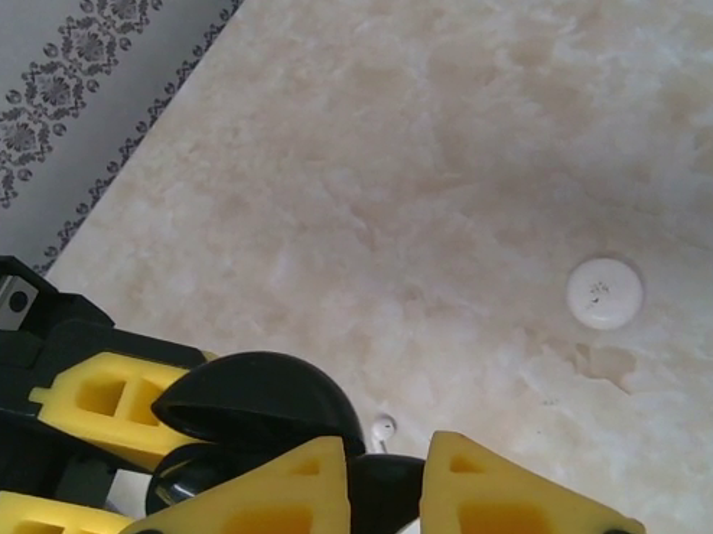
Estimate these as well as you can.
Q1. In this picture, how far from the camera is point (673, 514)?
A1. Approx. 328 mm

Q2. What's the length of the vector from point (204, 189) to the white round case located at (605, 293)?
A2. Approx. 383 mm

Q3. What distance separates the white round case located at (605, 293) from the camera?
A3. Approx. 369 mm

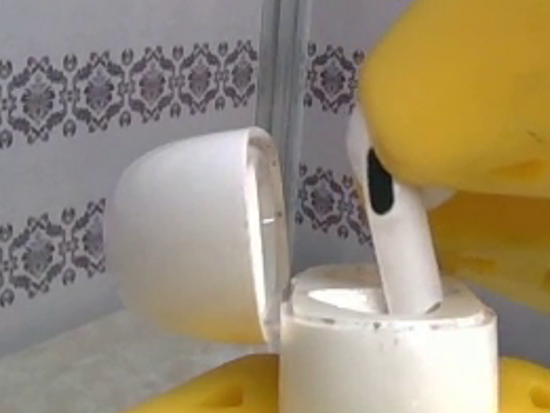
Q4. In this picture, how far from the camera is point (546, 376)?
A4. Approx. 82 mm

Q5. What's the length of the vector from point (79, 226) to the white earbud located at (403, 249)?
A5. Approx. 696 mm

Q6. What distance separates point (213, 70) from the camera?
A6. Approx. 830 mm

